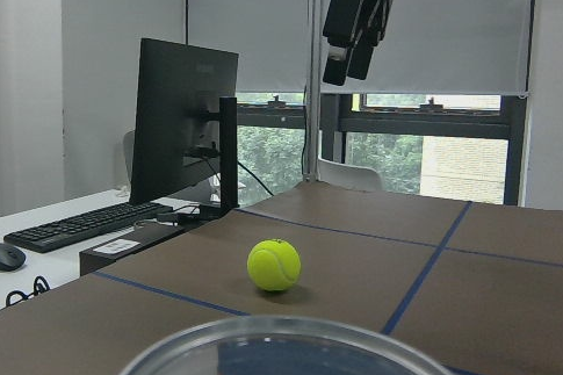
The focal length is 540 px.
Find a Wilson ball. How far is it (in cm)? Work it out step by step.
Pixel: (273, 260)
Opposite edges: (247, 265), (300, 265)
Span in the image = 300 − 247 = 53 px
True span ≈ 6.7 cm
Depth = focal length × true span ÷ span in the image = 540 × 6.7 ÷ 53 = 68.3 cm
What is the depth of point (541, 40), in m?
2.17
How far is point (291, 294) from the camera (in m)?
0.69
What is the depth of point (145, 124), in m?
1.01
